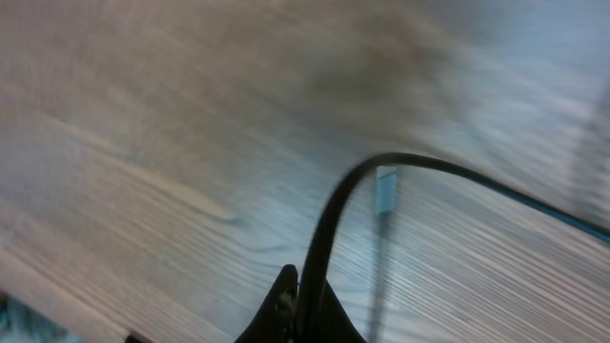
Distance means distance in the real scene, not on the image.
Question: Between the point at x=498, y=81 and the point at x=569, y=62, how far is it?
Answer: About 1.1 in, straight-line.

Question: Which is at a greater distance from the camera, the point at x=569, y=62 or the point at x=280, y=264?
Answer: The more distant is the point at x=280, y=264.

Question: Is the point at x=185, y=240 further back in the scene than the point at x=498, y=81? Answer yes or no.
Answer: Yes.

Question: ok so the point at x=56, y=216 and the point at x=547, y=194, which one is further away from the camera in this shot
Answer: The point at x=56, y=216 is deeper.

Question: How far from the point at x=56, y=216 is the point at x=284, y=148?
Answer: Approximately 9.4 in.

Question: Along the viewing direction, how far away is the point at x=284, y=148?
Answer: 7.6 in.

